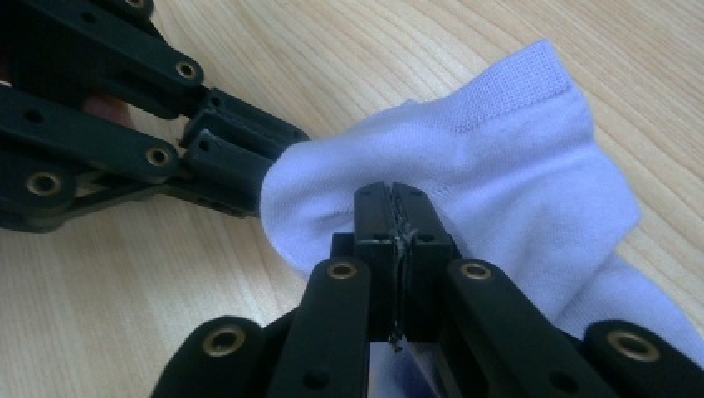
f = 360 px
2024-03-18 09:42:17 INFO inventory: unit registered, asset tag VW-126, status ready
Q1. Say the depth of pixel (502, 118).
A1. 9.1 cm

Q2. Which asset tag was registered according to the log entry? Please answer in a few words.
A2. Asset tag VW-126

Q3. Estimate the distance that separates pixel (103, 322) and the sock at (498, 156).
A3. 13.9 cm

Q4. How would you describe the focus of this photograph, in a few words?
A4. Slightly soft, but generally clear

Q5. Depth to the sock at (498, 156), please.
A5. 9.2 cm

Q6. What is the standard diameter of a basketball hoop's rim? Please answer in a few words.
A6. 18 inches (about 46 cm)

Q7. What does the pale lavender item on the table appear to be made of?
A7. It appears to be made of soft knitted fabric.

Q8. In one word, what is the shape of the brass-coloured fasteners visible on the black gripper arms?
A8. Round

